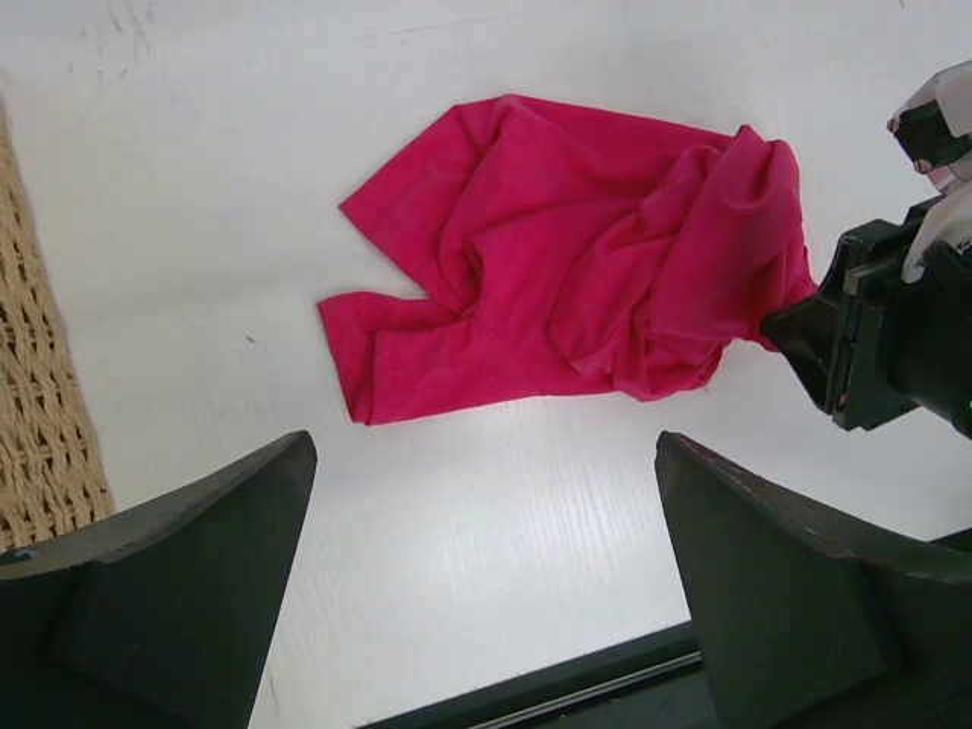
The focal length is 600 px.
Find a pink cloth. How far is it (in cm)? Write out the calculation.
Pixel: (593, 251)
Edge pixels: (394, 264), (800, 229)
Span in the image = √((800 − 394)² + (264 − 229)²) = 408 px
Real span ≈ 25.6 cm
Distance from the camera = focal length × real span ÷ span in the image = 600 × 25.6 ÷ 408 = 37.6 cm
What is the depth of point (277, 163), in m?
0.376
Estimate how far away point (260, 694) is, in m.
0.392
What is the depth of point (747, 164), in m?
0.368
